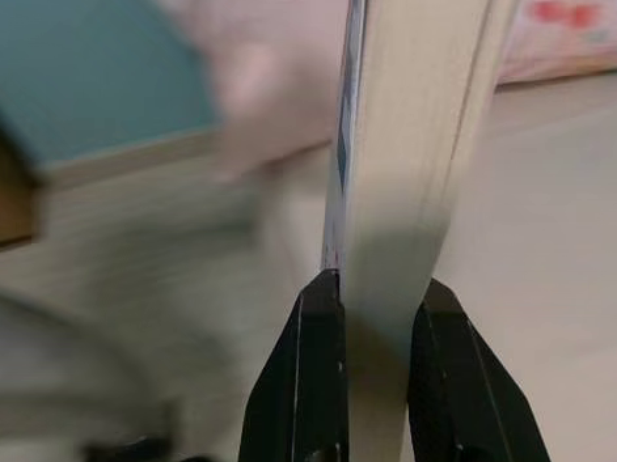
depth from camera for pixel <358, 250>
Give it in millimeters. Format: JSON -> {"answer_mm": 77}
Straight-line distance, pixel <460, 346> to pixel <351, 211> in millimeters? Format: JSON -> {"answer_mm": 25}
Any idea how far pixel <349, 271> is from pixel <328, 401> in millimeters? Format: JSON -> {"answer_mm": 19}
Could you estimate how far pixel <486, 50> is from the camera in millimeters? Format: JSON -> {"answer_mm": 66}
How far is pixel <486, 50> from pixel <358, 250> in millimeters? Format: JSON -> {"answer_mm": 32}
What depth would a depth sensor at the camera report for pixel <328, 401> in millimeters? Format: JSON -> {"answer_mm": 68}
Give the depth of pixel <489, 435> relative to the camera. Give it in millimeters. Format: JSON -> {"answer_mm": 67}
